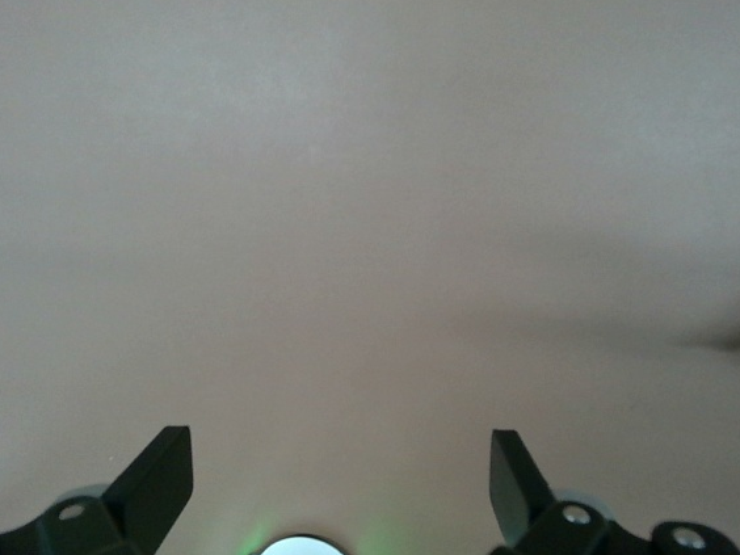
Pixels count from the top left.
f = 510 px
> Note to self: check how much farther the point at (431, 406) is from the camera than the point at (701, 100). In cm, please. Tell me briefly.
by 11.1 cm
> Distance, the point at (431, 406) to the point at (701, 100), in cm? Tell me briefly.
It comes to 44.1 cm.
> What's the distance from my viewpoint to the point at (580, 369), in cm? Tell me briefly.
About 58.6 cm.
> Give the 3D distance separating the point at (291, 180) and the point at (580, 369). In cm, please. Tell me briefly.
It's about 39.6 cm.
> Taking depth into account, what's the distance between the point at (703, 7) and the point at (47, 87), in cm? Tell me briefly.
Around 70.6 cm.
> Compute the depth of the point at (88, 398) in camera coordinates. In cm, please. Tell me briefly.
Roughly 67.2 cm.
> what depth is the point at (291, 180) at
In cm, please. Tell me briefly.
57.3 cm or so.
